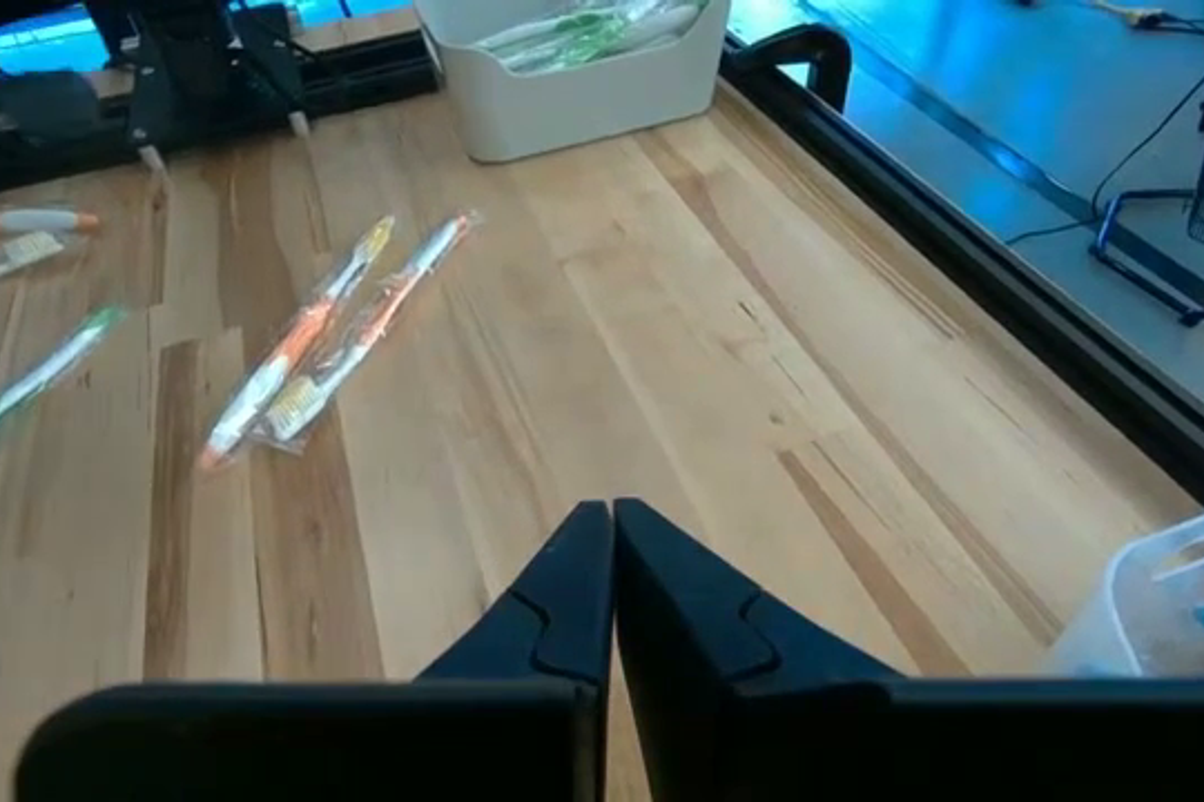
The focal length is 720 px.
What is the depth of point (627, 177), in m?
0.46
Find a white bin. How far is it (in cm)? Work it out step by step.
Location: (525, 114)
Endpoints: (444, 81), (714, 81)
Span in the image = 714 - 444 = 270 px
Real span ≈ 18.1 cm
Distance = focal length × real span / span in the image = 720 × 18.1 / 270 = 48.3 cm
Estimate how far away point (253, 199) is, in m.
0.48
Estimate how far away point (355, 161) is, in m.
0.50
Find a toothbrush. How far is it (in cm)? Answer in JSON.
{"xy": [261, 388], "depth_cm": 35.3}
